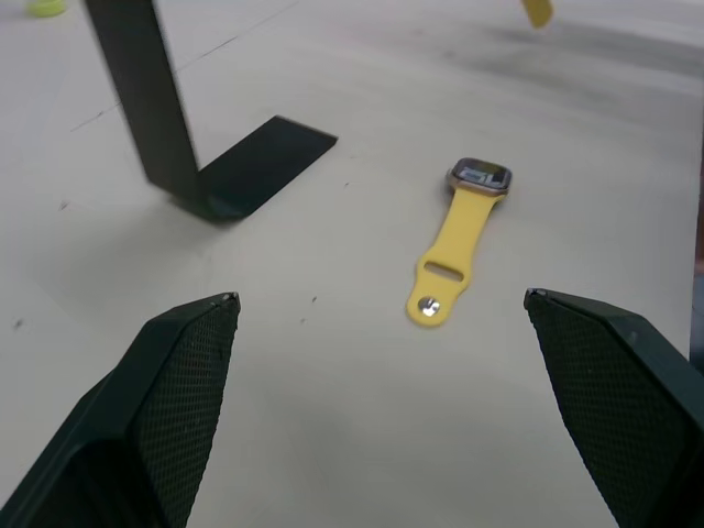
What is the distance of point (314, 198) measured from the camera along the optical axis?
0.255m

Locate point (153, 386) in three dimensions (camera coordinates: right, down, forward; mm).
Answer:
(-28, 18, 62)

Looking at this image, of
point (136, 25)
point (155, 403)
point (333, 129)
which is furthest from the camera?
point (333, 129)

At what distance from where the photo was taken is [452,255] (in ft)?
0.710

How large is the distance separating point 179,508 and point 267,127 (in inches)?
10.83

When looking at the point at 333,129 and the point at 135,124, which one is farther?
the point at 333,129

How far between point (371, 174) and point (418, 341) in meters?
0.123

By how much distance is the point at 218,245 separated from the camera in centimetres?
23.0

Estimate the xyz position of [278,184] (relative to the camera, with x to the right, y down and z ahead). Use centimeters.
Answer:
(-4.2, -4.8, 26.2)

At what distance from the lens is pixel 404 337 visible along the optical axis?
0.190 meters

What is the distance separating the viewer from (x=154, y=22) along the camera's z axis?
0.533 ft

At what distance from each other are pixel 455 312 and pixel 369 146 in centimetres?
14.1

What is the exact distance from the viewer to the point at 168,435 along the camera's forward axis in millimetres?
65

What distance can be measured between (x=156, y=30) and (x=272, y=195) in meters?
0.108

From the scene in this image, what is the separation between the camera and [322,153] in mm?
283

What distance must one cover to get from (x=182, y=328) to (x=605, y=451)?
2.97 inches

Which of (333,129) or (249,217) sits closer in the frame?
(249,217)

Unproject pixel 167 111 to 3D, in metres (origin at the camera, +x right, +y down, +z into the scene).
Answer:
(-0.080, -0.068, 0.191)

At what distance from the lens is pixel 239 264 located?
0.221 meters

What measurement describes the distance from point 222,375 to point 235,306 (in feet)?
0.059

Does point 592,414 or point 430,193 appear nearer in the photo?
point 592,414

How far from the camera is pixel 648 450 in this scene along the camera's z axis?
0.205 ft

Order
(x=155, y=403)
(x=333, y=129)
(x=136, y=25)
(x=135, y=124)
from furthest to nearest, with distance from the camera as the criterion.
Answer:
(x=333, y=129) > (x=135, y=124) > (x=136, y=25) > (x=155, y=403)
